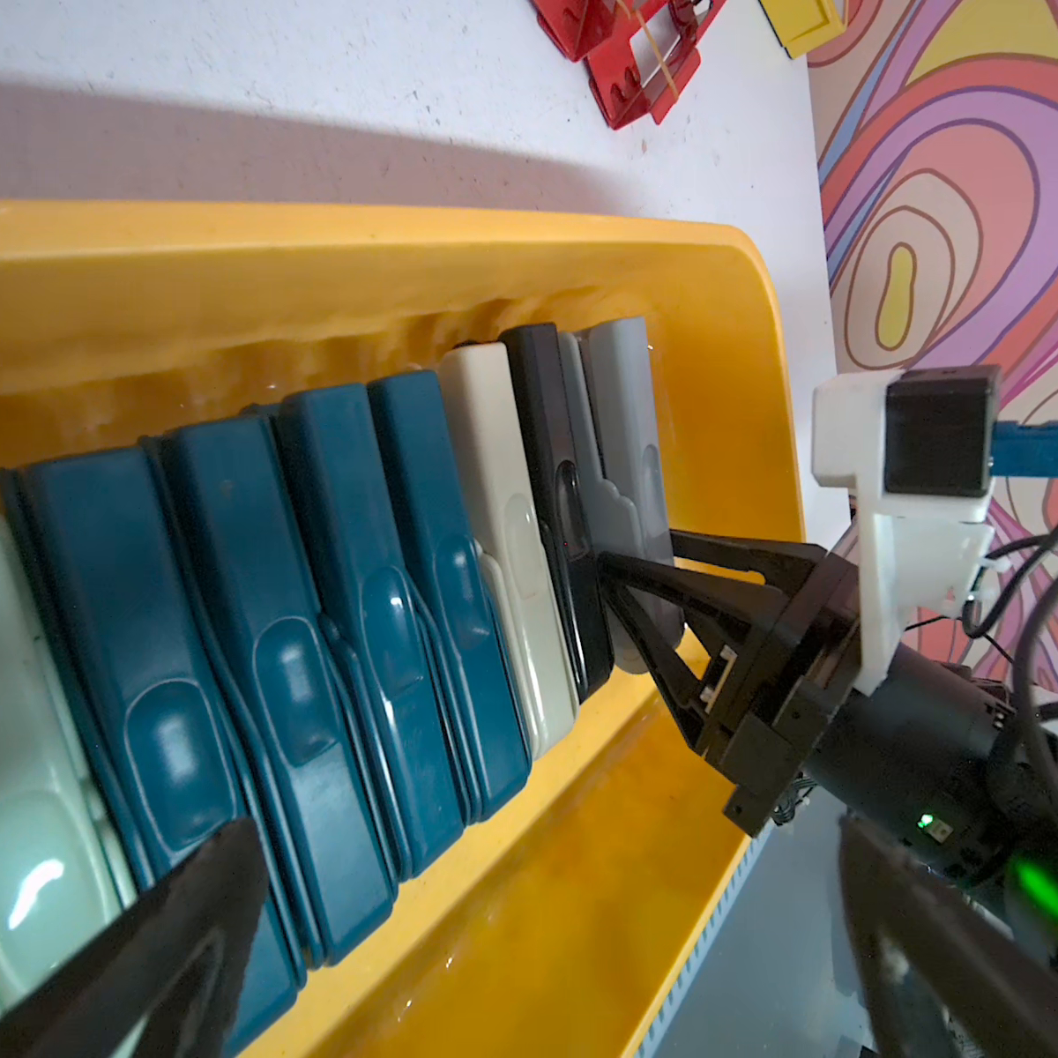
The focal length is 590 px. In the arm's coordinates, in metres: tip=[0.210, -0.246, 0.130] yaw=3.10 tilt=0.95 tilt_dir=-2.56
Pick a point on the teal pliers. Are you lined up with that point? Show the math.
Teal pliers: at (279, 596)
Going straight down, the gripper lands at: (297, 741)
Error right in the image ≈ -0.004 m
Error up in the image ≈ 0.035 m
Image right, in the arm's axes = (cos(yaw), sin(yaw)) = (cos(3.10), sin(3.10)) = (-0.999, 0.042)
Image up, in the arm's axes = (-sin(yaw), cos(yaw)) = (-0.042, -0.999)
Move = error right × image right + error up × image up = -0.004 × (-0.999, 0.042) + 0.035 × (-0.042, -0.999) = (0.003, -0.035) m
New position = tip + move = (0.210, -0.246) + (0.003, -0.035) = (0.213, -0.281) m
Length of the move = √(0.003² + (-0.035)²) = 0.035 m
Lined up (within 0.02 m)? 0.035 ≥ 0.02, so no
